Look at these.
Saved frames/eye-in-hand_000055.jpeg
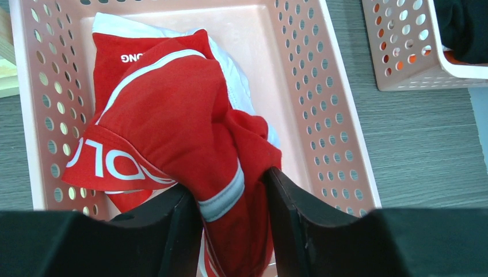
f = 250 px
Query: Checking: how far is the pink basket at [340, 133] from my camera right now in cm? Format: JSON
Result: {"estimate_cm": 19.5}
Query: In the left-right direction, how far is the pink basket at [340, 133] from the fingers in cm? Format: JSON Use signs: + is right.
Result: {"right_cm": 8.1}
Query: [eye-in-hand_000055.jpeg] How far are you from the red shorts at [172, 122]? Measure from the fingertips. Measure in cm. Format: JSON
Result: {"estimate_cm": 5.4}
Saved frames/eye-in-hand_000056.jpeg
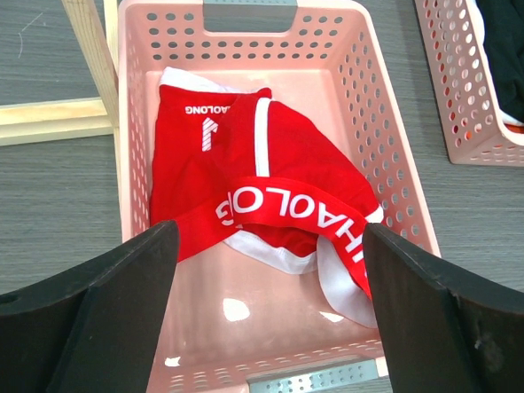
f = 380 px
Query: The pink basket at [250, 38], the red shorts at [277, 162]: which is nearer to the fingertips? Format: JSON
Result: {"estimate": "red shorts"}
